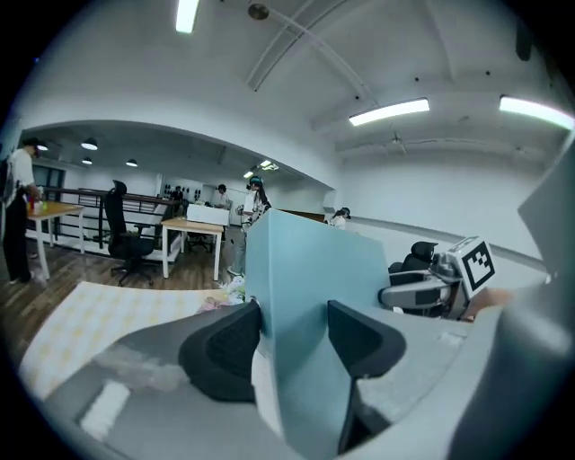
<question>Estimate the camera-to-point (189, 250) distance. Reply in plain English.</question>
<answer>That's 2.5 m.</answer>
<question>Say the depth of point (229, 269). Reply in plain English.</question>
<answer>It's about 2.1 m away.</answer>
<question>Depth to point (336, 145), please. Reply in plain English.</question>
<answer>Approximately 3.1 m.</answer>
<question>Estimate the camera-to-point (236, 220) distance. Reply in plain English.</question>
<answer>I'd say 6.1 m.</answer>
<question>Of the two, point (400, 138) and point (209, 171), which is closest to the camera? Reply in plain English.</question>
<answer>Point (400, 138).</answer>
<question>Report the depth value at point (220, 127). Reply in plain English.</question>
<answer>The camera is 1.7 m from point (220, 127).</answer>
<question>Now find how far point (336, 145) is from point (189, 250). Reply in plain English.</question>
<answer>Roughly 4.3 m in a straight line.</answer>
